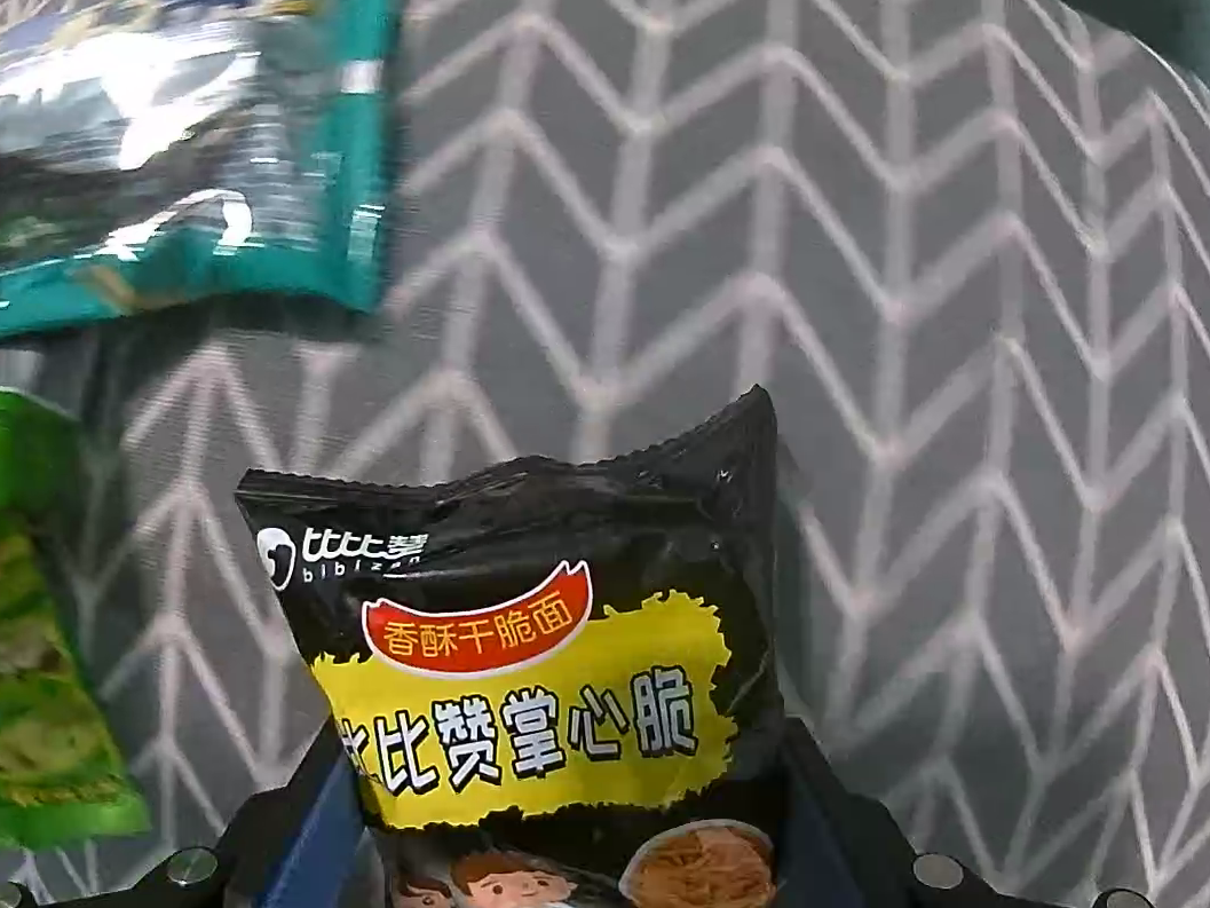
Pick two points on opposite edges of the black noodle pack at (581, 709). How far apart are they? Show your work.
True size ≈ 6.3 cm
Endpoints: (346, 747), (775, 678)
Apparent size = √((775 − 346)² + (747 − 678)²) = 435 px
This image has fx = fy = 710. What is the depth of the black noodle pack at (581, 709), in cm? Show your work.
Depth = focal length × true size / apparent size = 710 × 6.3 / 435 = 10.3 cm
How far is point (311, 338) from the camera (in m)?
0.124
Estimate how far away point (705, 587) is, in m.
0.097
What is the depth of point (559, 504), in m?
0.098
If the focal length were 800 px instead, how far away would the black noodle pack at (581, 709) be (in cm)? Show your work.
Depth = focal length × true size / apparent size = 800 × 6.3 / 435 = 11.6 cm
